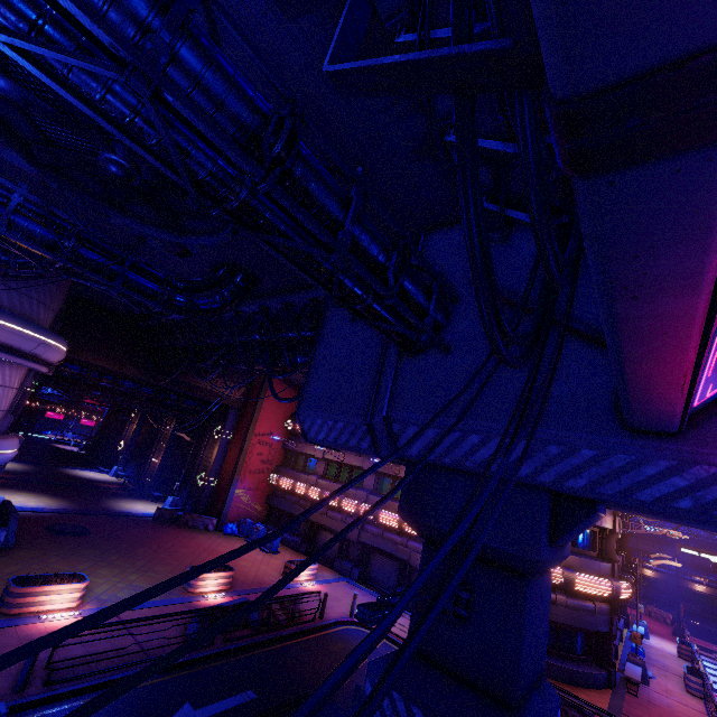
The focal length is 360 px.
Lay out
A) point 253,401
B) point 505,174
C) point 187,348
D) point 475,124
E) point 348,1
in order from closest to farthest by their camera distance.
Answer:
1. point 475,124
2. point 348,1
3. point 505,174
4. point 187,348
5. point 253,401

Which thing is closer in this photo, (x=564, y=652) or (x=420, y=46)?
(x=420, y=46)

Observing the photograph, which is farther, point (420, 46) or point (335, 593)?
point (335, 593)

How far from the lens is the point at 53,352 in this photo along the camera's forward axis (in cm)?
1561

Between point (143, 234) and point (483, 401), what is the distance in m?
9.57

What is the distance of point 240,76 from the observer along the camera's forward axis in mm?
3646

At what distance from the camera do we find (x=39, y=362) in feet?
51.3

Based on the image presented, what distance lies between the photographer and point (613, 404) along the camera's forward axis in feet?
16.9

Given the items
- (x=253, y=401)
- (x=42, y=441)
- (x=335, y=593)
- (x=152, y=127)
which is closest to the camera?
(x=152, y=127)

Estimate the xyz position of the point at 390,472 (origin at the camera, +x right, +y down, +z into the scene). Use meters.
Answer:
(2.19, 7.81, 24.62)

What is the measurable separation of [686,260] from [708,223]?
0.89 feet

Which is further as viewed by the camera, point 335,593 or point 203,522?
point 203,522

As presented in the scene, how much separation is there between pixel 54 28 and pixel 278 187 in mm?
1973

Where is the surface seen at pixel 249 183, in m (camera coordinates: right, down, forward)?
(-1.24, -1.99, 4.08)

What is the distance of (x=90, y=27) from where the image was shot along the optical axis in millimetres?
2594

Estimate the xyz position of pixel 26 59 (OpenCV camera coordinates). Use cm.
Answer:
(-277, -249, 299)

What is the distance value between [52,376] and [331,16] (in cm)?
2919

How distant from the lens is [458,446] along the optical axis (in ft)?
21.7

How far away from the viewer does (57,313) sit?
56.2 ft

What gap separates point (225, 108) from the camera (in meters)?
3.60

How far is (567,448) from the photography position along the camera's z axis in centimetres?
541

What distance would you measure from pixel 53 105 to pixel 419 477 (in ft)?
33.3

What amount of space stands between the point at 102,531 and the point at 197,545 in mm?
5369
